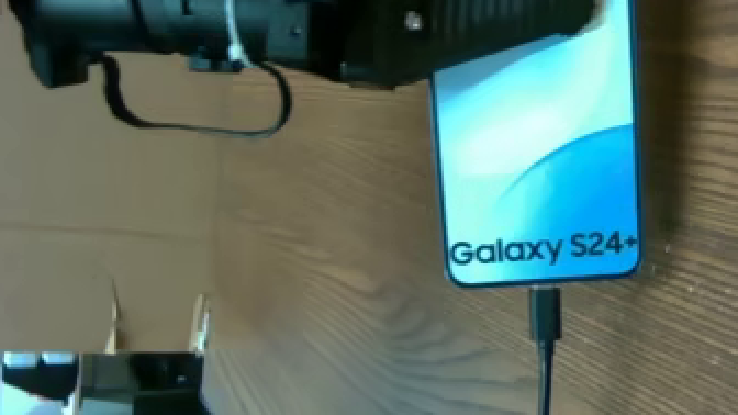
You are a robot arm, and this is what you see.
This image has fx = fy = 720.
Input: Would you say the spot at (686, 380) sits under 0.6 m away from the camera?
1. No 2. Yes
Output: 2. Yes
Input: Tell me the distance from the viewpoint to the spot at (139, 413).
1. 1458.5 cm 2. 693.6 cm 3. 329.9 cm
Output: 3. 329.9 cm
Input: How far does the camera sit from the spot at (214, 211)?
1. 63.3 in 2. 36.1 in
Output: 2. 36.1 in
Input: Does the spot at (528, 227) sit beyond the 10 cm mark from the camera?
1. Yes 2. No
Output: 1. Yes
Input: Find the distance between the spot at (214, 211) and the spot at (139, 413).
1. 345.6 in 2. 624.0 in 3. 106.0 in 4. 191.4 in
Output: 3. 106.0 in
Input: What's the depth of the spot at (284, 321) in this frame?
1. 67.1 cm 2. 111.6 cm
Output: 1. 67.1 cm
